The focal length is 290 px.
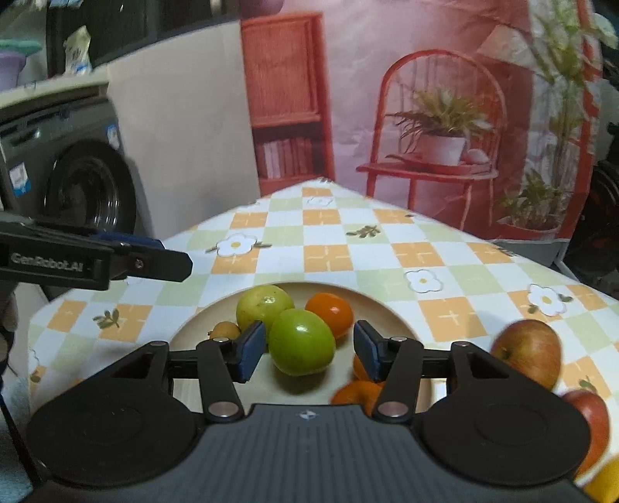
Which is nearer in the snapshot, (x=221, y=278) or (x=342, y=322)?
(x=342, y=322)

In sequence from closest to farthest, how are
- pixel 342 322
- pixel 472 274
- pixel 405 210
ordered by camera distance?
1. pixel 342 322
2. pixel 472 274
3. pixel 405 210

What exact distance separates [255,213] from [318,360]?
1.053 ft

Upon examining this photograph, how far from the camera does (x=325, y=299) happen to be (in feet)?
0.737

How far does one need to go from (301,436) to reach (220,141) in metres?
1.127

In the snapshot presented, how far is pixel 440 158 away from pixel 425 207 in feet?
0.517

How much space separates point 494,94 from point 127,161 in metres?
1.393

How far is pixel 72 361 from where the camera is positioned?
8.11 inches

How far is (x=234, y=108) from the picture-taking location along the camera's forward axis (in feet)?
3.100

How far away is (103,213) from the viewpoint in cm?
94.2

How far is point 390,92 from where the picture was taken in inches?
25.14

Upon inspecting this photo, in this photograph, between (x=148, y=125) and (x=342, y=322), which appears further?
(x=148, y=125)

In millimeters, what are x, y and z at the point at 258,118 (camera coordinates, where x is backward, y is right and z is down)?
(-683, -129, -354)

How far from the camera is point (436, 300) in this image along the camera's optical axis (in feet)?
0.863

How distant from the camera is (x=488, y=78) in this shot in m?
0.580

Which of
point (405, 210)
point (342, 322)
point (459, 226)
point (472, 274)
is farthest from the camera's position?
point (459, 226)

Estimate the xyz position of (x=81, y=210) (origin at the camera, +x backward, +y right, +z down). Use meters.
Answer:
(-0.904, -0.930, -0.182)

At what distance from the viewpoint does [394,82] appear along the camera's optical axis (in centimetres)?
62.3

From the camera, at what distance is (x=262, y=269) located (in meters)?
0.326

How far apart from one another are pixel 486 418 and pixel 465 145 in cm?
84.8

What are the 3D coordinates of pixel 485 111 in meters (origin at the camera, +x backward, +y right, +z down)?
(-0.635, 0.508, -0.412)

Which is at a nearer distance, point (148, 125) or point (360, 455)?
point (360, 455)

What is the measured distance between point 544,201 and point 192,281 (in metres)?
1.098
